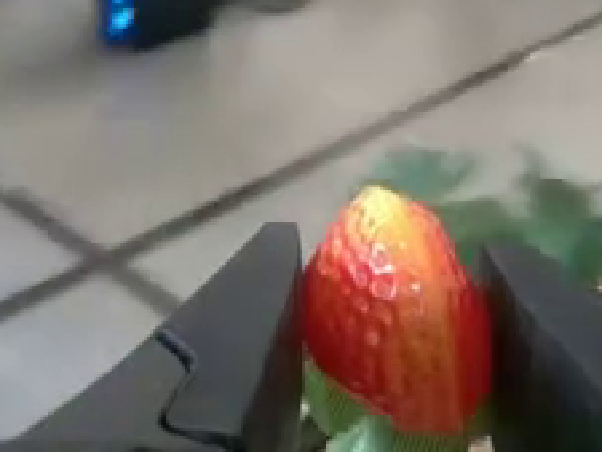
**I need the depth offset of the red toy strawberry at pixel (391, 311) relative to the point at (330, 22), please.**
Something like -13.3 feet.

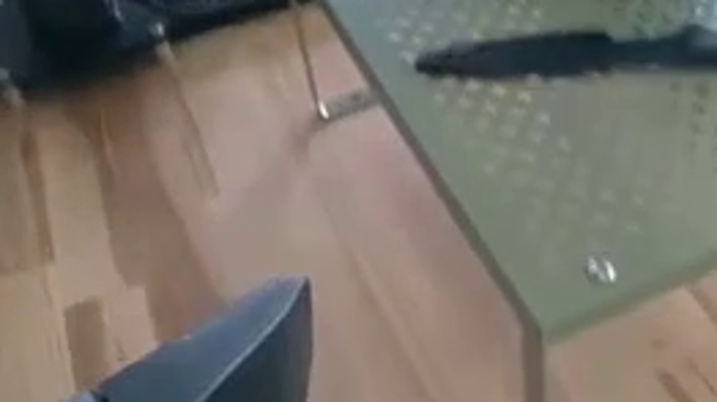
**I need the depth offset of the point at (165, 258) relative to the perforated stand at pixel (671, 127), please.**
Something like 0.6 feet.

